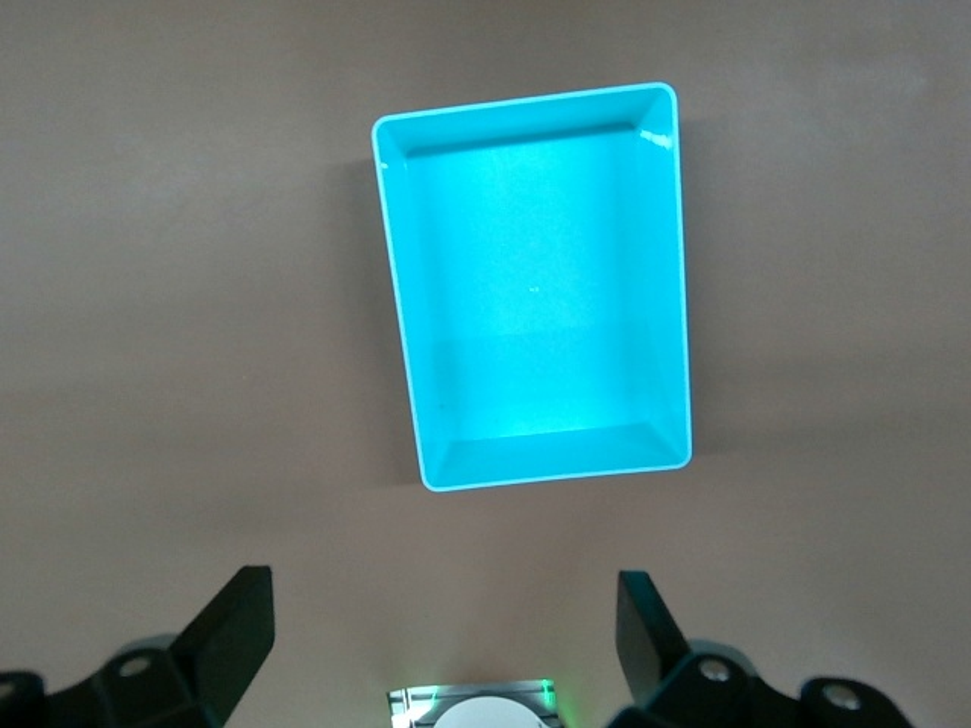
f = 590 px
The breadth of the cyan plastic bin is about 248 millimeters.
Relative to the camera, the cyan plastic bin sits at a depth of 575 millimeters.
